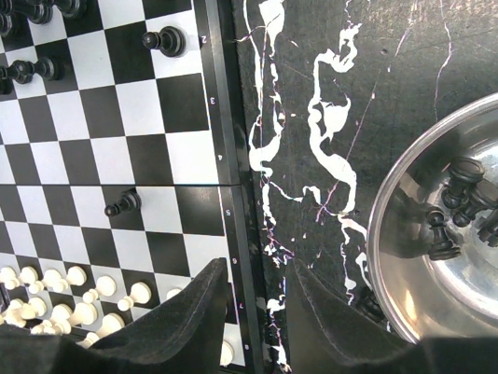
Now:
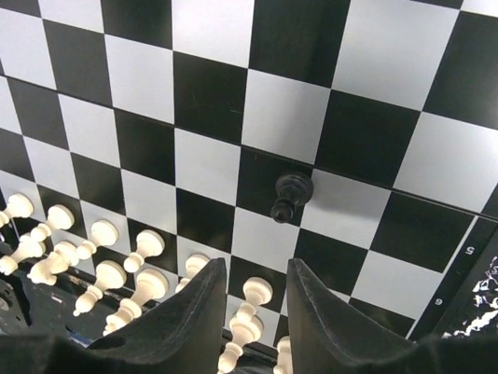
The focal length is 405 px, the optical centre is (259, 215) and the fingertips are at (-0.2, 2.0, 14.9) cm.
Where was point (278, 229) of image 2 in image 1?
[136, 237]
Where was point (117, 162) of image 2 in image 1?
[50, 221]
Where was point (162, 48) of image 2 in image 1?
[54, 141]
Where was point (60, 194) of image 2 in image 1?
[27, 257]
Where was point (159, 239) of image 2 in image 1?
[81, 271]
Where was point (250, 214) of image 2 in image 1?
[120, 231]
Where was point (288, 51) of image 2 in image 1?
[102, 124]
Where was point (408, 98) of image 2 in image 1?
[156, 128]
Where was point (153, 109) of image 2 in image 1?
[58, 178]
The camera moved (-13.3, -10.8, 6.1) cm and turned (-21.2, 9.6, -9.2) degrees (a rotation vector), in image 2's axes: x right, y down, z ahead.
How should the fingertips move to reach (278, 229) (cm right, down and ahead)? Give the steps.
Same point in image 1: (136, 237)
Lens distortion: small
Corrected for the turn = (136, 237) rotated by (21.2, -9.6, 9.2) degrees = (57, 49)
Parallax in x = 57 - 278 = -221 px
Pixels from centre = 57 - 259 = -202 px
Depth = (focal length · move right - pixels from centre · move ahead) / parallax = (405 · (-13.3) - (-202) · 6.1) / (-221) = (-5386.5 - (-1232.2)) / (-221) = -4154.3 / (-221) = 18.8 cm
Right of the camera = (x - centre x) · depth / focal length = (278 - 259) · 18.8 / 405 = 0.9 cm
Down from the camera = (y - centre y) · depth / focal length = (229 - 215) · 18.8 / 405 = 0.6 cm
From the fingertips = (right, down, depth) - fingertips = (0.9, 0.6, 18.8) - (-0.2, 2.0, 14.9) = (1.1, -1.4, 3.9) cm
If I closed now, would that point be between the fingertips? no
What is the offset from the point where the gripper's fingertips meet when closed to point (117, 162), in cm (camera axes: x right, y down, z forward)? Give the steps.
Same point in image 1: (50, 221)
Lens distortion: small
Corrected for the turn = (50, 221) rotated by (21.2, -9.6, 9.2) degrees = (-54, 8)
Parallax in x = -54 - 117 = -171 px
Pixels from centre = -54 - 259 = -313 px
Depth = (focal length · move right - pixels from centre · move ahead) / parallax = (405 · (-13.3) - (-313) · 6.1) / (-171) = (-5386.5 - (-1909.3)) / (-171) = -3477.2 / (-171) = 20.3 cm
Right of the camera = (x - centre x) · depth / focal length = (117 - 259) · 20.3 / 405 = -7.1 cm
Down from the camera = (y - centre y) · depth / focal length = (162 - 215) · 20.3 / 405 = -2.7 cm
From the fingertips = (right, down, depth) - fingertips = (-7.1, -2.7, 20.3) - (-0.2, 2.0, 14.9) = (-6.9, -4.7, 5.4) cm
If I closed now, would that point be between the fingertips? no
